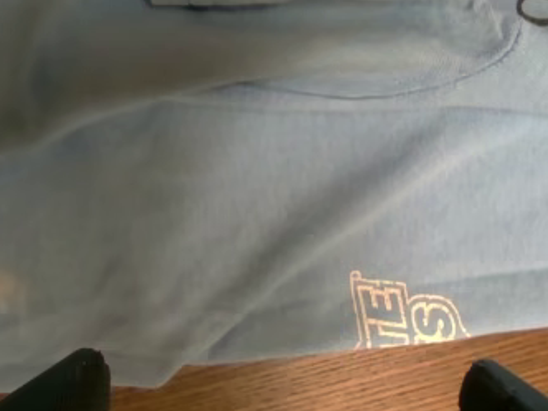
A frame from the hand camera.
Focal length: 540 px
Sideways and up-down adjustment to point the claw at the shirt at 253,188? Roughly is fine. 1 centimetre to the left, 0 centimetres up
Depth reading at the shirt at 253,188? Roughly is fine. 16 centimetres
